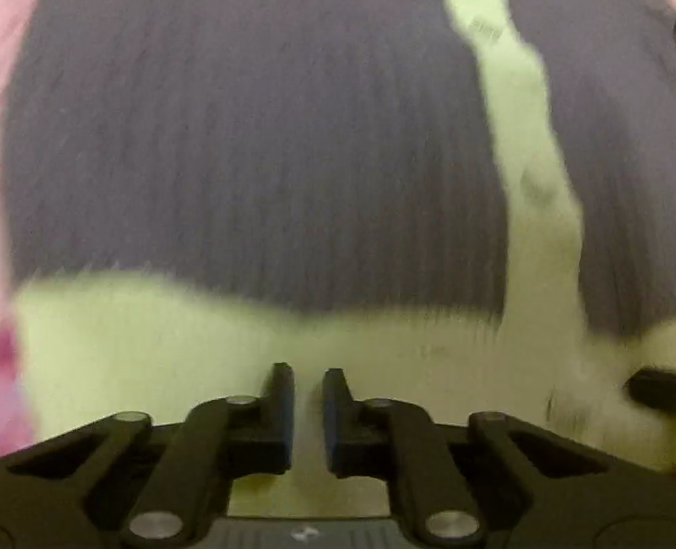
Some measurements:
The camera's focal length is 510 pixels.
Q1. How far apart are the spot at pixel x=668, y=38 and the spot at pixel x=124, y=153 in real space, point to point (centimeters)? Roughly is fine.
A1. Around 46 centimetres.

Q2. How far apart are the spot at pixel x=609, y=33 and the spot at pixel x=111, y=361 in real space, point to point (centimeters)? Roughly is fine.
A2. Around 40 centimetres.

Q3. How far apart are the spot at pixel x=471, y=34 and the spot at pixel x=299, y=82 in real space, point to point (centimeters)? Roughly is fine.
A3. Around 12 centimetres.

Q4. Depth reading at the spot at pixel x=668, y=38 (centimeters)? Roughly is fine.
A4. Around 35 centimetres.

